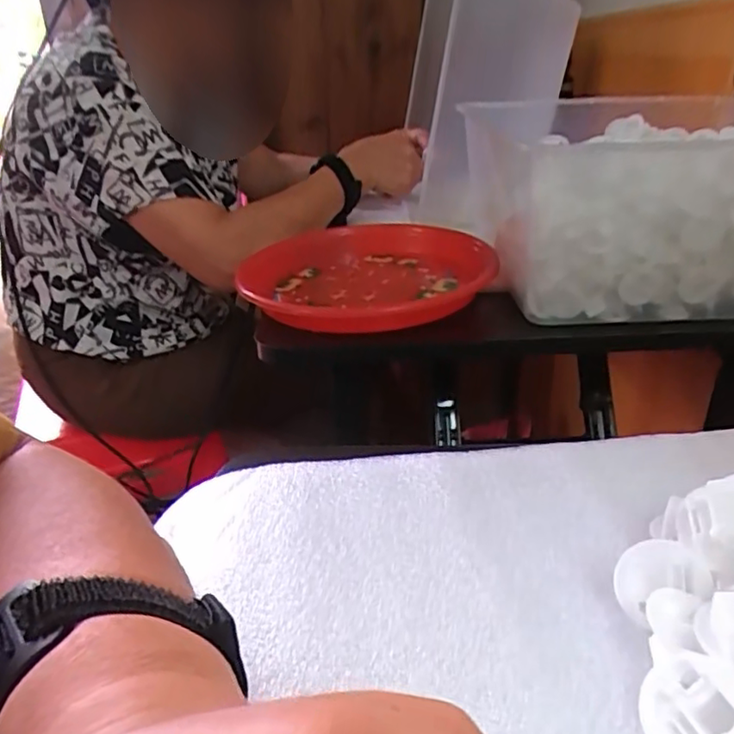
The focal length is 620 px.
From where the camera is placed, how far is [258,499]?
29.9cm

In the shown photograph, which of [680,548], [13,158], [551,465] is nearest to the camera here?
[680,548]

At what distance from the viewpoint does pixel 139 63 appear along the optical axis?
1188 mm

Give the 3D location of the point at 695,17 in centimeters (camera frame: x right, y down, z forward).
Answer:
(31.8, -33.8, 60.3)

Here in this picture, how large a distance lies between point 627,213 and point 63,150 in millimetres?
591

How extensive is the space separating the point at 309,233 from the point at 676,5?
0.415 metres

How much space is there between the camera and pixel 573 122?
0.718 m

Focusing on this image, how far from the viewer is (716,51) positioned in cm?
67.3

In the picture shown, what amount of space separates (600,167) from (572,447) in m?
0.254

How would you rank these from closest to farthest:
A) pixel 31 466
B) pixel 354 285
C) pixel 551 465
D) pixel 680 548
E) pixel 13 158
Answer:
pixel 680 548 → pixel 31 466 → pixel 551 465 → pixel 354 285 → pixel 13 158

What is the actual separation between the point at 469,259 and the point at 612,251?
15.2 centimetres

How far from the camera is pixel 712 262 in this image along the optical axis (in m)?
0.475

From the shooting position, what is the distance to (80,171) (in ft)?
2.256

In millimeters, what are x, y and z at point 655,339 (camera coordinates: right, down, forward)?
(227, -21, 492)

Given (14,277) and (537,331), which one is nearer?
(537,331)

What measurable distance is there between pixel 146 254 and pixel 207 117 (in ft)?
1.674

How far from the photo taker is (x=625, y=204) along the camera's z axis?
0.478 metres

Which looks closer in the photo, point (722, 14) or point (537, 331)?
point (537, 331)

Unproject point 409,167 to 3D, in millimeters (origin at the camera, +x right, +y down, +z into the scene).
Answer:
(53, -250, 781)

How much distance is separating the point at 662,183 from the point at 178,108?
100.1 cm

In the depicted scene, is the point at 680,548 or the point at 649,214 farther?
the point at 649,214

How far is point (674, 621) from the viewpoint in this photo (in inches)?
8.57

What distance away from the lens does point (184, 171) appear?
0.680 meters
